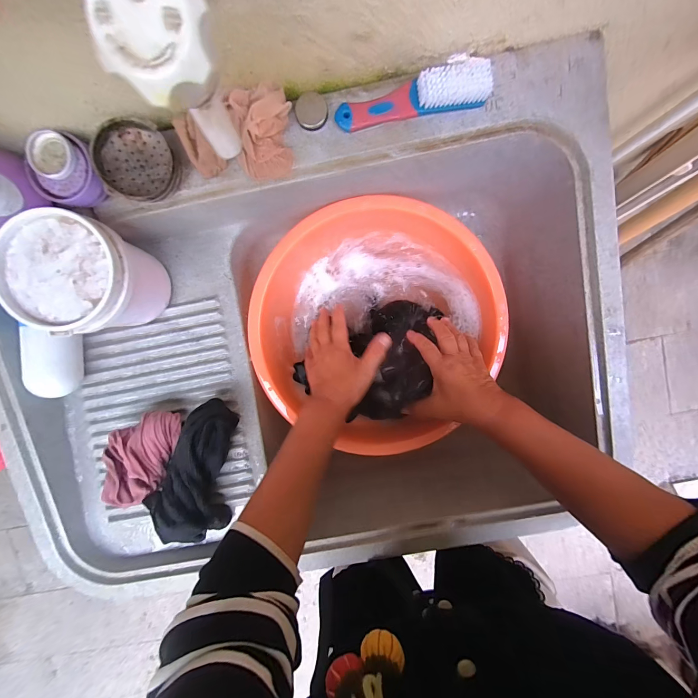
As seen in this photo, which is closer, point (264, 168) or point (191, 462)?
point (264, 168)

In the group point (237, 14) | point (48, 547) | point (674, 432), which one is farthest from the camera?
point (674, 432)

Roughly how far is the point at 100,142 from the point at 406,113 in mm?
315

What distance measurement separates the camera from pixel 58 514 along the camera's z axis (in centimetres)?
41.3

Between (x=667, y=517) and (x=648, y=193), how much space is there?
0.341m

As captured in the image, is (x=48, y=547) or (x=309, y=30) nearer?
(x=309, y=30)

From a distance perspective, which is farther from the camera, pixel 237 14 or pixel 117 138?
pixel 117 138

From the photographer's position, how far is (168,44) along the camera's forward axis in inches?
4.77

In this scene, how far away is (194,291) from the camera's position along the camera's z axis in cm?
44.1

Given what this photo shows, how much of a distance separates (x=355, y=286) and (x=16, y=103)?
0.419 meters

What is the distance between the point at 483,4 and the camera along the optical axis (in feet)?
0.878

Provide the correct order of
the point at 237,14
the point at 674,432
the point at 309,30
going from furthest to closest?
the point at 674,432
the point at 309,30
the point at 237,14

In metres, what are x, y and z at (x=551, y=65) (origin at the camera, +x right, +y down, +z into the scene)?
(0.214, -0.299, 0.322)

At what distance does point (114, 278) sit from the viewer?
0.322 meters

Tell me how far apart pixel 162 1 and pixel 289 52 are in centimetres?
21.4

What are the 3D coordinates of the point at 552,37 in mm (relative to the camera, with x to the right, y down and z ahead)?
(213, -326, 319)

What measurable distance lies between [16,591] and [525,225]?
7.024 ft

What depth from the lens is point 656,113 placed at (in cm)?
49.5

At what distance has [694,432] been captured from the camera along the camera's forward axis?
1.160 meters

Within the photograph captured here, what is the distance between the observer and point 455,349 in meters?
0.420

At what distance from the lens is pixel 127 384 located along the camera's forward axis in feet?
1.432

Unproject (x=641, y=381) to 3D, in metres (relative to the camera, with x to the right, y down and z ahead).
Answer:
(1.096, 0.122, 1.142)

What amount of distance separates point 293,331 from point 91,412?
0.320 m
